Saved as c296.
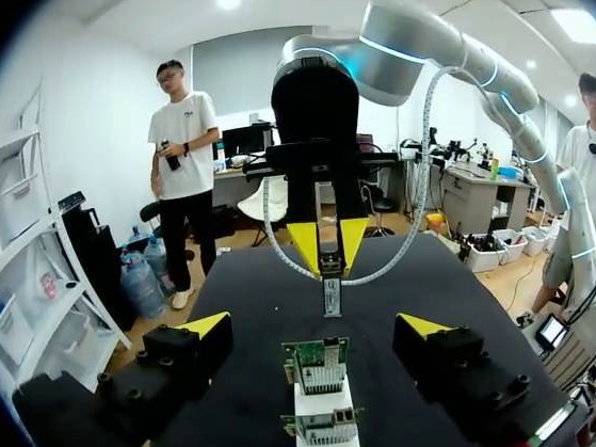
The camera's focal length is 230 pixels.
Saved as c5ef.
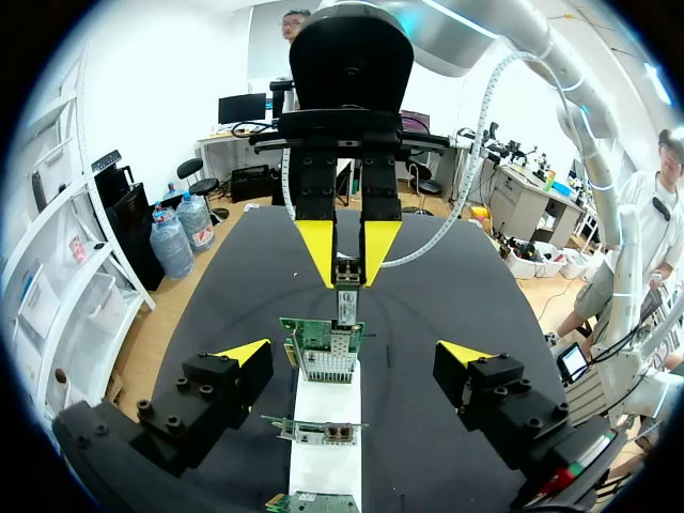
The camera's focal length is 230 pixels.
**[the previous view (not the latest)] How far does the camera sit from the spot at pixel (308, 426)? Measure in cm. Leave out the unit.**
13.5

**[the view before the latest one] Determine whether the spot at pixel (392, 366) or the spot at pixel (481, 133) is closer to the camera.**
spot at pixel (392, 366)

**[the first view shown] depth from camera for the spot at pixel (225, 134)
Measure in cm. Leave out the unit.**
245.8

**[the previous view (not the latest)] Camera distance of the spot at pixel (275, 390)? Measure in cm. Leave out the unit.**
26.5

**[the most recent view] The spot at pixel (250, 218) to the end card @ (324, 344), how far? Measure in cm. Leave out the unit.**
46.1

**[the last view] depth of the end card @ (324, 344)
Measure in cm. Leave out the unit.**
18.4

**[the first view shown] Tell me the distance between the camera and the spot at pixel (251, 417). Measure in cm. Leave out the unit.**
22.2

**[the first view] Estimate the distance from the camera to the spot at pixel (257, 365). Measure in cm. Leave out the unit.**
31.0

